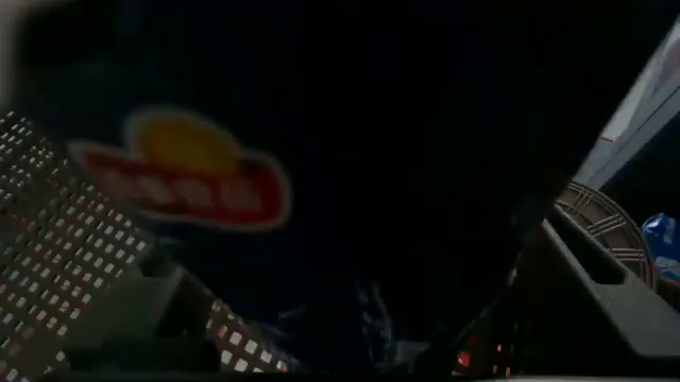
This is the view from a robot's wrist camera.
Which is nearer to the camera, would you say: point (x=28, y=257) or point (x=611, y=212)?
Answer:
point (x=611, y=212)
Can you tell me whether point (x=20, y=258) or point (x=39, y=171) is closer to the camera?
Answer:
point (x=20, y=258)
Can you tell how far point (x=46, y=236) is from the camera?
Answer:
10.2 inches
